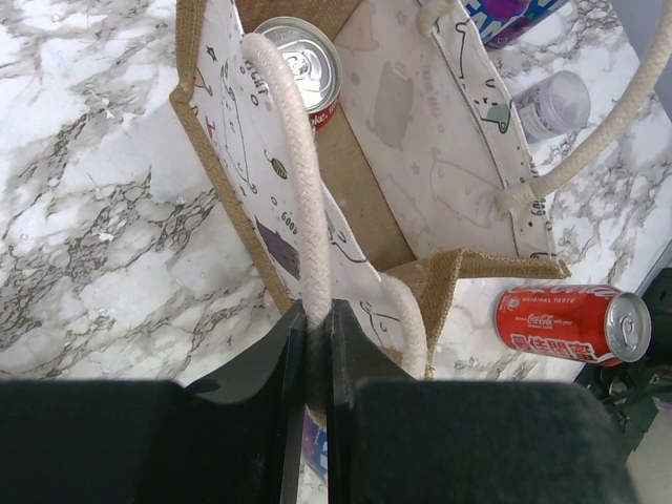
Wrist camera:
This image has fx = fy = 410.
Query: Quick sanity check: the spot at (33, 33) more than 400 millimetres out from the camera?
Result: no
Query: Quick sanity check: the spot at (357, 146) more than 200 millimetres out from the camera?
Result: yes
Query: Quick sanity check: the spot at (134, 341) more than 700 millimetres out from the camera?
Result: no
Query: Quick sanity check: the spot at (539, 330) more than 160 millimetres out from the camera?
Result: yes
Query: Quick sanity check: the spot at (491, 86) more than 110 millimetres out from the camera?
Result: yes
Query: Quick sanity check: the spot at (557, 475) more than 70 millimetres out from the camera?
Result: no
